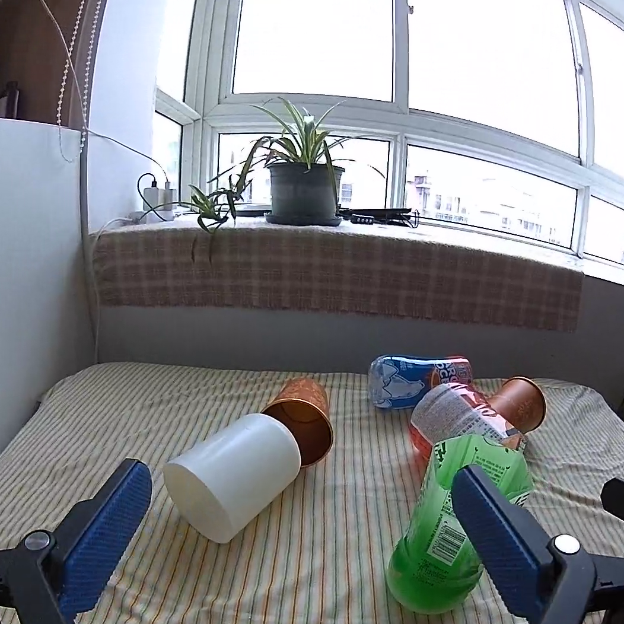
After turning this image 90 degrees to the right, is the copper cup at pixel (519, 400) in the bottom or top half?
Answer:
bottom
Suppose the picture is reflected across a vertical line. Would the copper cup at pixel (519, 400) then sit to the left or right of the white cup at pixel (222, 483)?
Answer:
left
